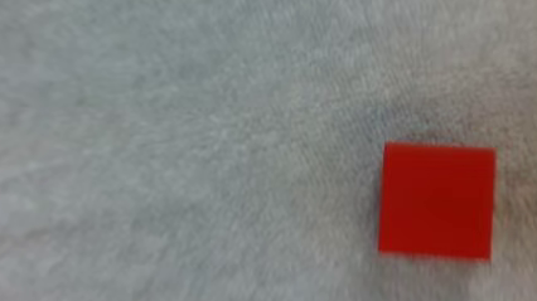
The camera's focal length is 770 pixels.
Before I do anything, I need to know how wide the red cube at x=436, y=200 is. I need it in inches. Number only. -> 1.6
